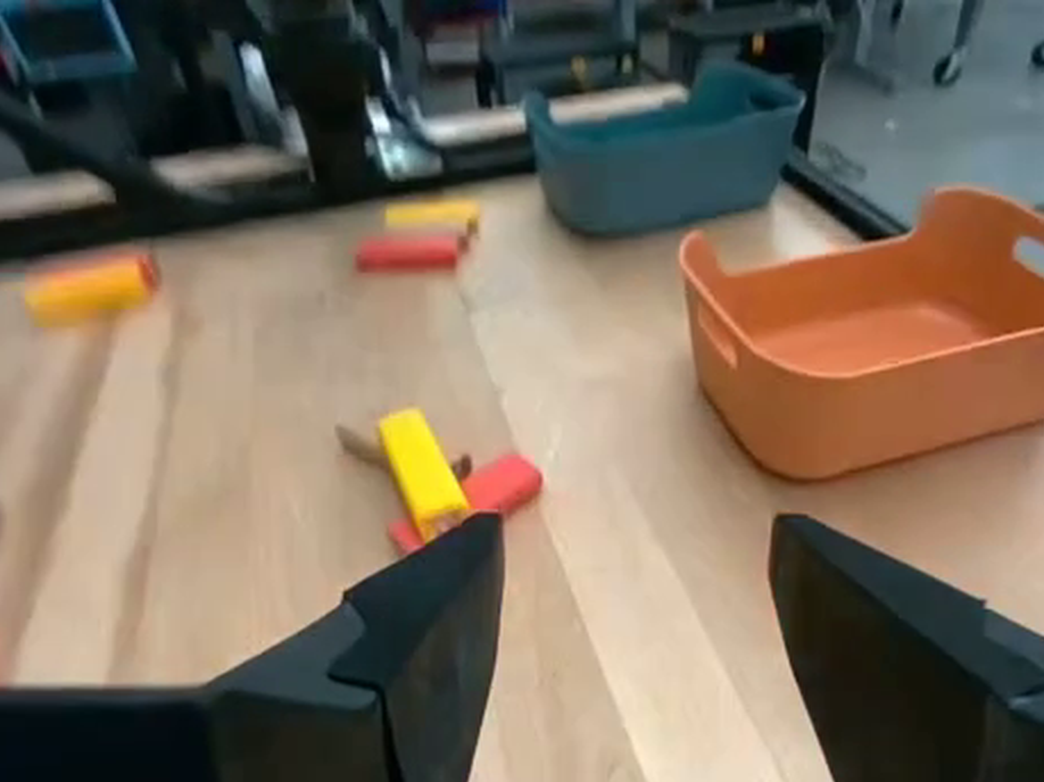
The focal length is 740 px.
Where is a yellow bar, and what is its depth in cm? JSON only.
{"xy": [431, 489], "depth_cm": 33.5}
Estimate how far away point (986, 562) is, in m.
0.322
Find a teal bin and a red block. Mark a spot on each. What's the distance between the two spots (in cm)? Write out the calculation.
Teal bin: pixel (658, 169), depth ≈ 53.4 cm
Red block: pixel (421, 251), depth ≈ 54.4 cm
Offset in the image plane ≈ 18.3 cm
Depth offset = 54.4 - 53.4 = 1.0 cm
Distance = √(offset in the image plane² + depth offset²) = √(18.3² + 1.0²) = 18.3 cm
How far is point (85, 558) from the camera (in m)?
0.350
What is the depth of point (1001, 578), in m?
0.315
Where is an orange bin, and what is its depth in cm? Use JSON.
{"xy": [951, 310], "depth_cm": 45.3}
